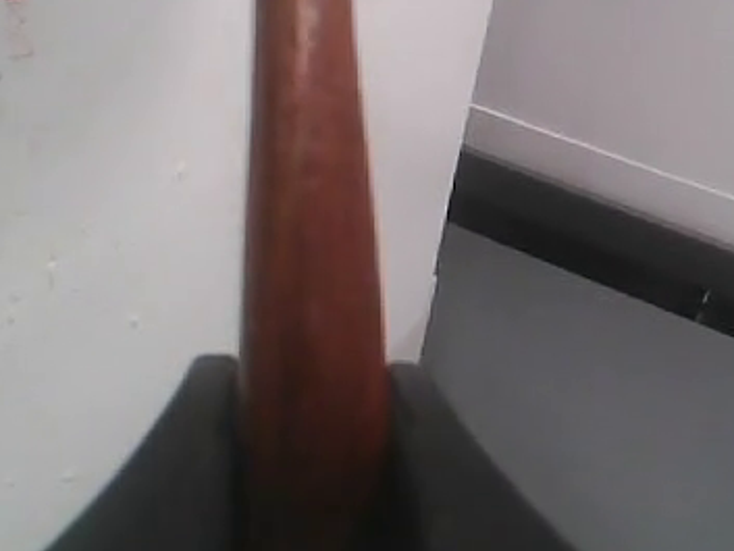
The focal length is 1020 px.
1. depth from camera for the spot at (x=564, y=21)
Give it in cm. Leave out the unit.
112.2
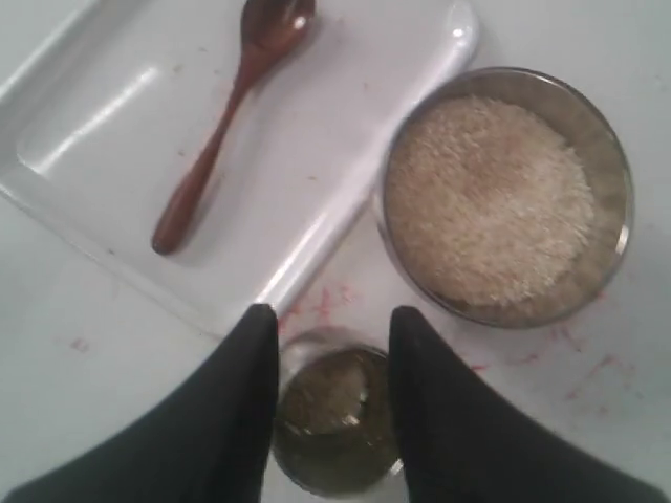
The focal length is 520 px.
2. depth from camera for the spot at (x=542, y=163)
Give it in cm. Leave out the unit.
29.6
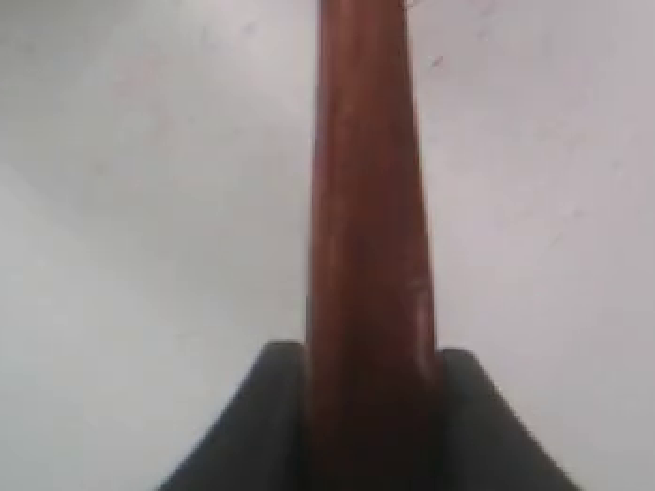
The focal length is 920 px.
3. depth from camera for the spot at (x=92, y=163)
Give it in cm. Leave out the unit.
29.2
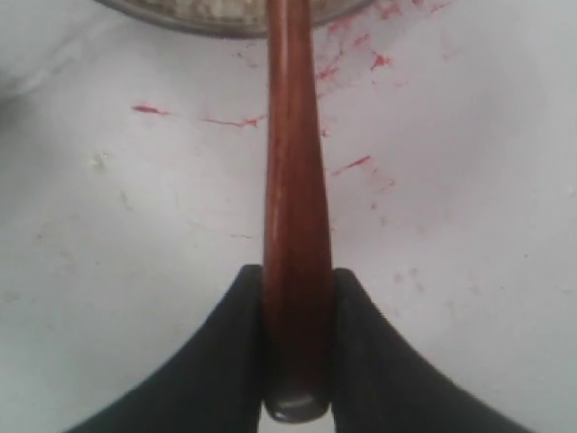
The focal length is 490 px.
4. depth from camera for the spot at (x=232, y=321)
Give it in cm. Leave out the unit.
9.4
